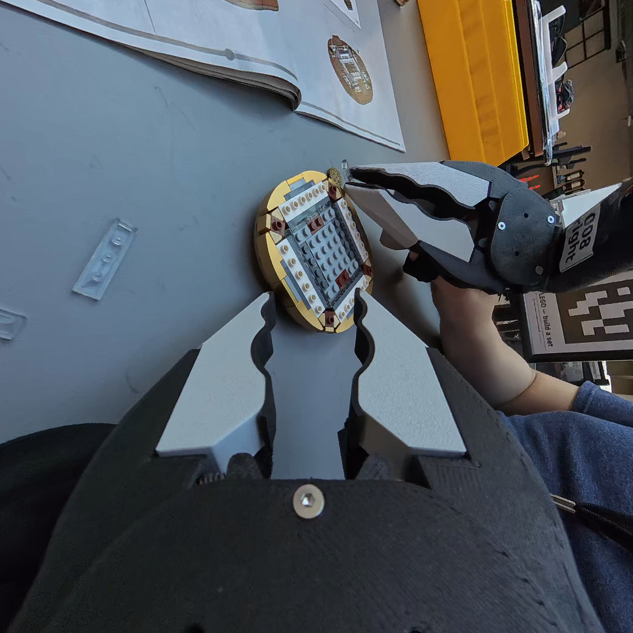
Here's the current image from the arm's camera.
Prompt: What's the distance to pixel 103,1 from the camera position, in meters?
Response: 0.106 m

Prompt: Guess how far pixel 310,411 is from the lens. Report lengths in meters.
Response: 0.172 m

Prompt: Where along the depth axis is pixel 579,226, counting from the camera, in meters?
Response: 0.180 m

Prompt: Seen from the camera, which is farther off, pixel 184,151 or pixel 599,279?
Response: pixel 599,279

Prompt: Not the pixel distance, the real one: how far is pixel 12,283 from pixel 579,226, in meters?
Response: 0.294 m

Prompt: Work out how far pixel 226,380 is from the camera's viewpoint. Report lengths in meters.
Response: 0.080 m

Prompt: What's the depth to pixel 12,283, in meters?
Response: 0.083 m

